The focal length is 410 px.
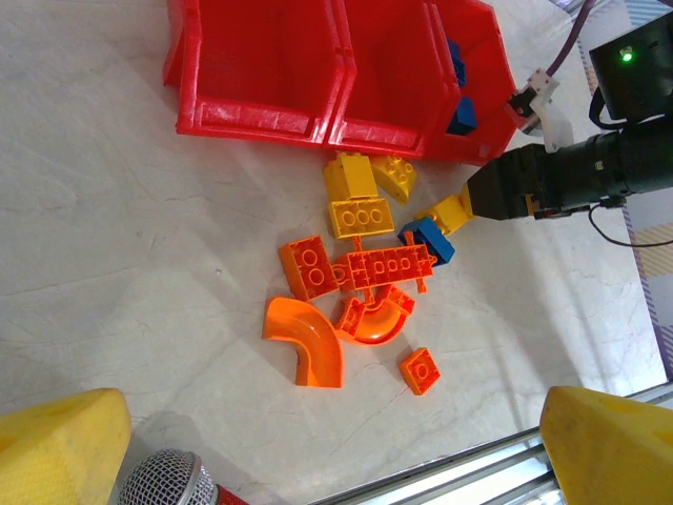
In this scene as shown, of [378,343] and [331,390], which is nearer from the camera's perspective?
[331,390]

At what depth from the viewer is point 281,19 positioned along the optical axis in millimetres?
381

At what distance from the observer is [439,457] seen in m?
0.379

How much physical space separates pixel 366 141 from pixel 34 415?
338mm

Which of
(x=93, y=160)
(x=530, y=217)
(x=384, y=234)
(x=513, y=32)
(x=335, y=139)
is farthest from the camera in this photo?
(x=513, y=32)

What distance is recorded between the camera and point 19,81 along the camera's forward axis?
26.8 cm

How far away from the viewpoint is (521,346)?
482 mm

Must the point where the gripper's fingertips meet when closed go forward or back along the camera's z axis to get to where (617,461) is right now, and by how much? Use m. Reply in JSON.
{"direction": "back", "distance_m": 0.023}

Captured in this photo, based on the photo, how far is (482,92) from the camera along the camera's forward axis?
48.4 cm

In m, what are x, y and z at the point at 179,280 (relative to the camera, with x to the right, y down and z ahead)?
(-0.107, 0.019, 0.293)

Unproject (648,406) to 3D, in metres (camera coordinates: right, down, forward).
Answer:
(0.061, 0.029, 0.078)

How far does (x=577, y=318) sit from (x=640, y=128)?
0.325 metres

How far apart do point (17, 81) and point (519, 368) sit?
529 millimetres

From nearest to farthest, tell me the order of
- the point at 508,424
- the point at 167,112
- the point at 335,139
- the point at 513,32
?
the point at 167,112, the point at 335,139, the point at 508,424, the point at 513,32

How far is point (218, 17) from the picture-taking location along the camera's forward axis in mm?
358

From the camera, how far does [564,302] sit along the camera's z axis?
553 millimetres

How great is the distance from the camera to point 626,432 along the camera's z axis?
6.8 cm

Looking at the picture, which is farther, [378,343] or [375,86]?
[375,86]

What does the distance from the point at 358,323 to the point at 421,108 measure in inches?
8.74

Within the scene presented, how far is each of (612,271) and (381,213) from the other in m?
0.486

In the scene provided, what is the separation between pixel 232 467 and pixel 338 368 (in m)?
0.102

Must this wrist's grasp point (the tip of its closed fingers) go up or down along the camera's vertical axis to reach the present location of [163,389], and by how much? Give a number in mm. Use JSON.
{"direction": "down", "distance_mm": 54}

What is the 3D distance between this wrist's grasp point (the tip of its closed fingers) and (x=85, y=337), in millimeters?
223

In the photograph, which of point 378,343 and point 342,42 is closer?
point 342,42

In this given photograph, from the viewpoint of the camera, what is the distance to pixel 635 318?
65.7 cm

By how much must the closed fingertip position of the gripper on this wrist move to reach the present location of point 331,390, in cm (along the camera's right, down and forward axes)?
(0.0, 7.6, 24.4)

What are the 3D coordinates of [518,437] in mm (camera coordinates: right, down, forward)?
(205, 199, 446)
